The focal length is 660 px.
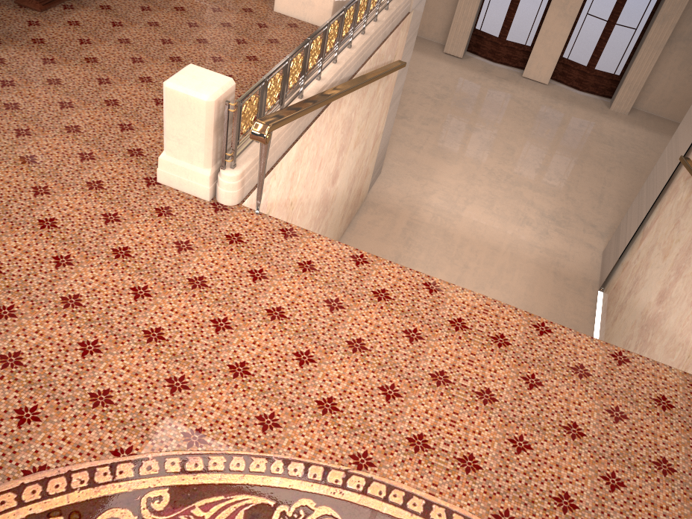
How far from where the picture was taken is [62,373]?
360 cm

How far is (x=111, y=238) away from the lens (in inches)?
178

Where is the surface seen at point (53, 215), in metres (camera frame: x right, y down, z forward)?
(-2.02, -0.30, 4.58)

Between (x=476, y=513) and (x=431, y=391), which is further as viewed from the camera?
(x=431, y=391)

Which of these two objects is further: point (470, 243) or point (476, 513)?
point (470, 243)

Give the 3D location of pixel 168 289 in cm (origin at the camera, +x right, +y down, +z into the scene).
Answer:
(-115, 20, 424)

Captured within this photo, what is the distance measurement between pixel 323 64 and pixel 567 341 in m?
3.62

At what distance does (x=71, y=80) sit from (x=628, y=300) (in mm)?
7001

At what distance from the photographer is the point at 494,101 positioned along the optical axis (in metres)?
14.5

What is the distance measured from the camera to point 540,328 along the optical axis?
15.2 feet

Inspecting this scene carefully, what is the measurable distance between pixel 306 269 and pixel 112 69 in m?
3.06

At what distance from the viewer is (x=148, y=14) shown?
7296mm

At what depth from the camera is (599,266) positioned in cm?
1059

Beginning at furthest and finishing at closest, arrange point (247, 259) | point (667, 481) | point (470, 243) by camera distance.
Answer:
point (470, 243) > point (247, 259) > point (667, 481)

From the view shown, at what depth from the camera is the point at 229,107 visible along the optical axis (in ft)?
15.2

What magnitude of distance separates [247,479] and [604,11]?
14359 millimetres

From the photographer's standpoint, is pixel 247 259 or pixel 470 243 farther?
pixel 470 243

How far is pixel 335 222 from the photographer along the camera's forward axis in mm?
9001

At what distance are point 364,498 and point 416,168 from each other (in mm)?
8998

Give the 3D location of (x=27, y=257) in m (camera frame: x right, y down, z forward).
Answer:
(-2.04, -0.01, 4.23)

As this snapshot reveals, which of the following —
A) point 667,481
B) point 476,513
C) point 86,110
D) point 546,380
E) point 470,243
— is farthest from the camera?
point 470,243

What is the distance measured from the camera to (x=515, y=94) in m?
15.0

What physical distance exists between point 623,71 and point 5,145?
1386 centimetres
